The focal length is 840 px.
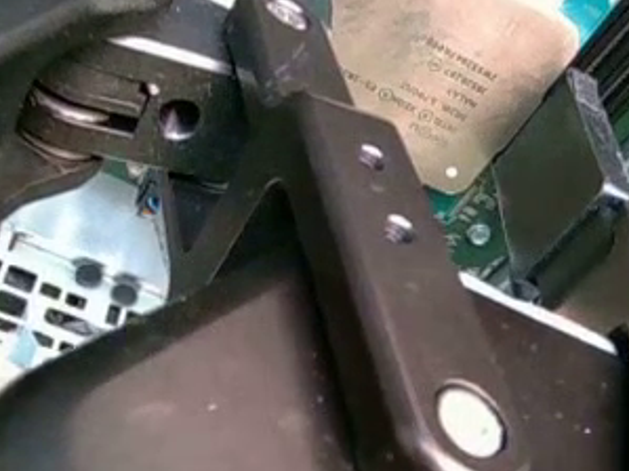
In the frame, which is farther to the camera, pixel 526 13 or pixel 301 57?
pixel 526 13

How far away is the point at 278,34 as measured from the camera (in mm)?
102

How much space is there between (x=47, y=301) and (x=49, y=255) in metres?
0.018

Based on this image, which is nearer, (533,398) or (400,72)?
(533,398)

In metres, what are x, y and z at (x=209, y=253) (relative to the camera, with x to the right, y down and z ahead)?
(-0.012, 0.002, 0.096)

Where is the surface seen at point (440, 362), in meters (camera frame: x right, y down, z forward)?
(0.010, 0.010, 0.064)

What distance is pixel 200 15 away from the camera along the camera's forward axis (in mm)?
109

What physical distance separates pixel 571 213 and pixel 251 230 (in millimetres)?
54

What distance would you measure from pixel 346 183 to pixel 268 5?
0.127ft

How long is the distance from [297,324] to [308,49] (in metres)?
0.044

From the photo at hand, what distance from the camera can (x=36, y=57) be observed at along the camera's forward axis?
0.283 feet

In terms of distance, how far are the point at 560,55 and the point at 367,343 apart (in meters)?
0.086

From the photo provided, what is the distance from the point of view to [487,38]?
13.2 centimetres

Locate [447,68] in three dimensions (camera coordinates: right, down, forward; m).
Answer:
(0.021, -0.026, 0.135)

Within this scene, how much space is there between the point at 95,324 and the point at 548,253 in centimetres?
23.6

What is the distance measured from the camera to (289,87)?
9.3 centimetres

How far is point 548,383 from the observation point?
7.9cm

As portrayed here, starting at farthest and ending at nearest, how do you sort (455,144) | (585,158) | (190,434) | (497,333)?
(455,144)
(585,158)
(497,333)
(190,434)

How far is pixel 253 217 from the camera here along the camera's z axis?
88mm

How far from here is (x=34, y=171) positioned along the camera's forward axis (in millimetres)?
100

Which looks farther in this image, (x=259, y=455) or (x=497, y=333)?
(x=497, y=333)

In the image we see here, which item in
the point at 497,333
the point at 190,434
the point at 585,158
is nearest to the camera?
the point at 190,434

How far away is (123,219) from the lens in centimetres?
31.3
